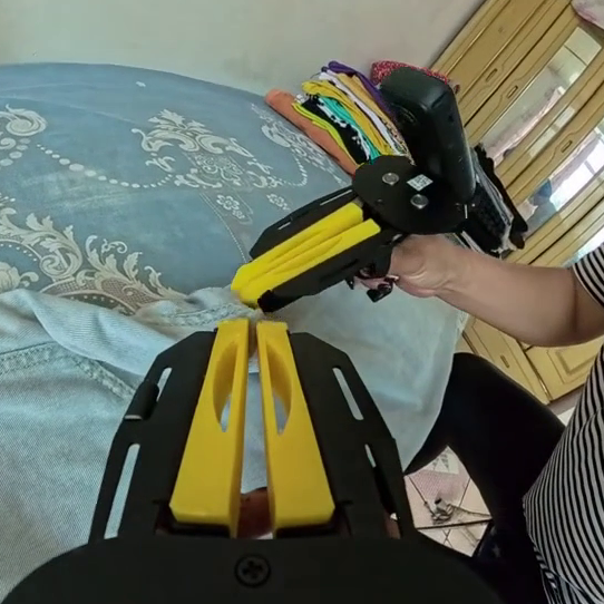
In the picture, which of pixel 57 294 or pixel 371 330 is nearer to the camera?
pixel 57 294

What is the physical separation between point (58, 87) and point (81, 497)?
33.49 inches

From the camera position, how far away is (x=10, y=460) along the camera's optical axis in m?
0.15

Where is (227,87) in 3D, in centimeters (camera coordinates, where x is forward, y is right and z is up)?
(104.0, -25.2, 83.5)

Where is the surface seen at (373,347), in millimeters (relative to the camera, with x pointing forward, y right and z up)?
(479, 112, -68)

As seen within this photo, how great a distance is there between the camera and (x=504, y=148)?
66.04 inches

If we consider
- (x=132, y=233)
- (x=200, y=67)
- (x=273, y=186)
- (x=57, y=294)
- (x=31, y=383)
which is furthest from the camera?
(x=200, y=67)

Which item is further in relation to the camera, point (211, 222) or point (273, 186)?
point (273, 186)

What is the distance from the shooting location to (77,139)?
0.44 metres

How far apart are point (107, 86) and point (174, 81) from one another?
10.59 inches

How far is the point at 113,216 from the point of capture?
0.38m

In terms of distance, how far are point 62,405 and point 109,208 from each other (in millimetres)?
302

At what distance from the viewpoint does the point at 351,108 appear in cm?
99.2

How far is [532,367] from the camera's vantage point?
6.148 ft

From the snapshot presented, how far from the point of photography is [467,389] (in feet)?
1.81

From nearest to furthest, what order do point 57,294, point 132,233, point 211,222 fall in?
point 57,294 → point 132,233 → point 211,222

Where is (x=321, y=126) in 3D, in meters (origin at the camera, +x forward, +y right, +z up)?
(1.062, 0.087, 0.639)

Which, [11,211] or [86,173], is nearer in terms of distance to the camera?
[11,211]

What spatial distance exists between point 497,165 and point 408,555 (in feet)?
7.40

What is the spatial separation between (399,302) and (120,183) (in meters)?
0.55

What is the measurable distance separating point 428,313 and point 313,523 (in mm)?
683

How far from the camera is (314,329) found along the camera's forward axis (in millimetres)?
423

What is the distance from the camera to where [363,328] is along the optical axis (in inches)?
19.41
